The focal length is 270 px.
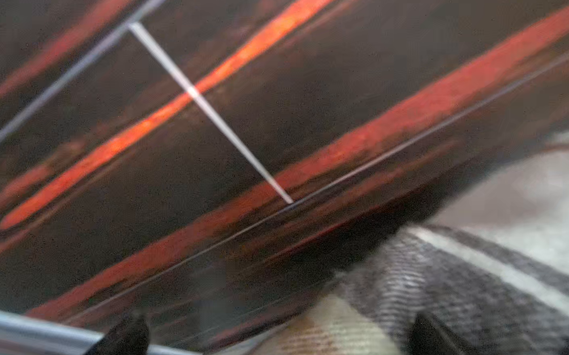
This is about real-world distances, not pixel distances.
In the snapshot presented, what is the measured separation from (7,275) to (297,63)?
7.74 inches

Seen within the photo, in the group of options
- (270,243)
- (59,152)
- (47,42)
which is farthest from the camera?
(270,243)

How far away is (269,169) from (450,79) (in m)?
0.088

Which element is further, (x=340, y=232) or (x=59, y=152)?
(x=340, y=232)

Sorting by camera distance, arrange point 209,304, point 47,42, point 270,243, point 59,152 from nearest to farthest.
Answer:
point 47,42, point 59,152, point 270,243, point 209,304

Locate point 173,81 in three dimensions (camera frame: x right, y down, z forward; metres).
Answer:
(-0.041, -0.033, 0.097)

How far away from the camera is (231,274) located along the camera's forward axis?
19.5 cm

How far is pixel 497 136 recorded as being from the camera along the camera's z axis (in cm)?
15.2

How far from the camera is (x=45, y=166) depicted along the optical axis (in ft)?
0.360

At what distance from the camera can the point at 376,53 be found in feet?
0.344

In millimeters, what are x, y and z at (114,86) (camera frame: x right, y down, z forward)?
(-61, -31, 94)

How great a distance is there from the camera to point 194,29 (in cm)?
8.7

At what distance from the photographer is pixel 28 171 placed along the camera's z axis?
0.362ft

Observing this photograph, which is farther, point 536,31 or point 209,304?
point 209,304

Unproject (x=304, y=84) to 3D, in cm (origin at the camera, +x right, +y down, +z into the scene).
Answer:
(0.8, -3.5, 10.8)

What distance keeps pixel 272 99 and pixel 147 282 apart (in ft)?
0.491

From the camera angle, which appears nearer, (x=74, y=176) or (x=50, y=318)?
(x=74, y=176)

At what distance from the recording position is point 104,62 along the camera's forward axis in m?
0.088

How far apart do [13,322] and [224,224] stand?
0.167 m

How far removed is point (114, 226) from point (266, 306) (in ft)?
0.496

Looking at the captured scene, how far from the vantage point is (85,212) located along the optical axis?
5.18 inches

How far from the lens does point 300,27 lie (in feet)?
0.306
